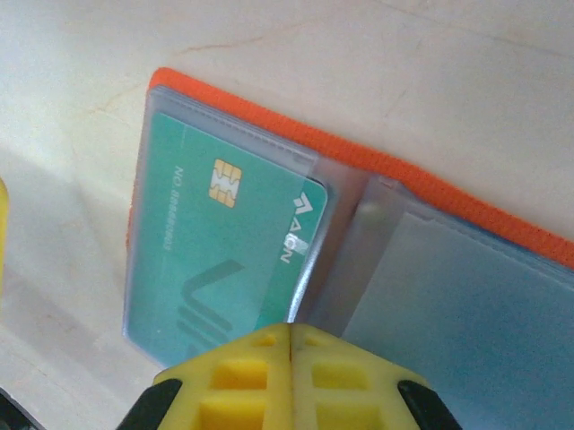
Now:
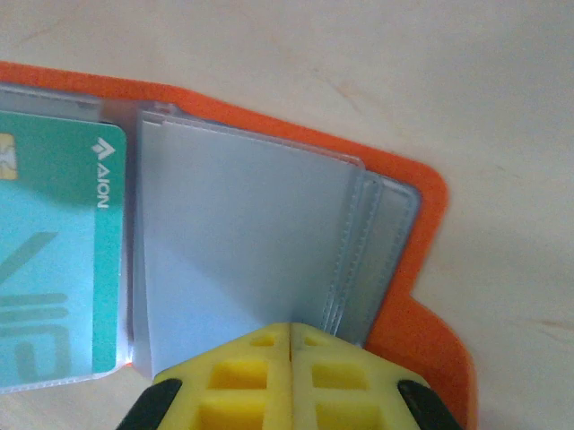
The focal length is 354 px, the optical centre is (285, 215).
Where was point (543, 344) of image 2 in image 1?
out of view
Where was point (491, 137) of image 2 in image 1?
out of view
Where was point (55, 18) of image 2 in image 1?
[248, 33]
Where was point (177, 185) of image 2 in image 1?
[406, 271]
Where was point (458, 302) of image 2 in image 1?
out of view
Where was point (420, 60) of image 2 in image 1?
out of view
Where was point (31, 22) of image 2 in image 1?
[209, 31]
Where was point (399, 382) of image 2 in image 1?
on the gripper
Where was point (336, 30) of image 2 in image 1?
out of view
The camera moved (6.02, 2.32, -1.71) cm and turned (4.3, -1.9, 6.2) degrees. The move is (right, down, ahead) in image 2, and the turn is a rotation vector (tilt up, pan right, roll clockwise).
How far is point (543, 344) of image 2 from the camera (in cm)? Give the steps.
In image 1: out of view, so can't triangulate
Depth by eye: about 7.2 cm
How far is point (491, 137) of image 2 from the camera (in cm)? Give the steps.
In image 1: out of view, so can't triangulate
Depth by eye: about 6.6 cm
